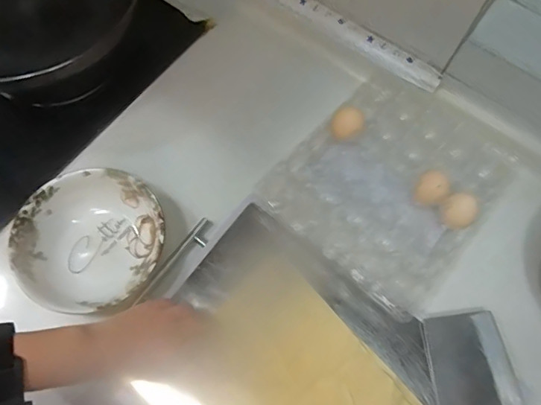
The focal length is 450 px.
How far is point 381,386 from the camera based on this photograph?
0.510 meters

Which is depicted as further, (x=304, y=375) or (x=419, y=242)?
(x=419, y=242)

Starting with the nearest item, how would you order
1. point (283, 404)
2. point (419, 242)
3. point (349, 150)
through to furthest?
point (283, 404) → point (419, 242) → point (349, 150)

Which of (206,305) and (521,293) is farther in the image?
(521,293)

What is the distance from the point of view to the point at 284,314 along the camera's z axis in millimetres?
513

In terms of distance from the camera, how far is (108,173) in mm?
569

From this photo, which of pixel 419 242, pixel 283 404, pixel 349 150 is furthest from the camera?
pixel 349 150

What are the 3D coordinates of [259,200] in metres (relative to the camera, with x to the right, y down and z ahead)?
(-0.014, -0.002, 0.595)

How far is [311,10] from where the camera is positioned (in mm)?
679

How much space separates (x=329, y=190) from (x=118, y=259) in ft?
0.932

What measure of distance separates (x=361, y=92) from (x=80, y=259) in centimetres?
43.8

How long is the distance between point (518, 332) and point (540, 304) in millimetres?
45

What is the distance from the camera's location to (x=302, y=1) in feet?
2.239

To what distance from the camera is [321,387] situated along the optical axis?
505mm

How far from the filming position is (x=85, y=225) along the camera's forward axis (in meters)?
0.577

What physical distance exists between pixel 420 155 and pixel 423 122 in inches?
1.92

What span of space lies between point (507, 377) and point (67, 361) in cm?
49.0

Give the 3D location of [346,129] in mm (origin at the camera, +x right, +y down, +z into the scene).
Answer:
(100, -97, 600)

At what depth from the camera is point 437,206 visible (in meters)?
0.580

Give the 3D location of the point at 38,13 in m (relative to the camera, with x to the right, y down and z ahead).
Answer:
(-0.312, -0.255, 0.611)

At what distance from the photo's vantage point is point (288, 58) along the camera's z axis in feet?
2.229

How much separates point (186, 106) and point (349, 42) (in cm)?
25.8

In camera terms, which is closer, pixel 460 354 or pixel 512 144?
pixel 460 354
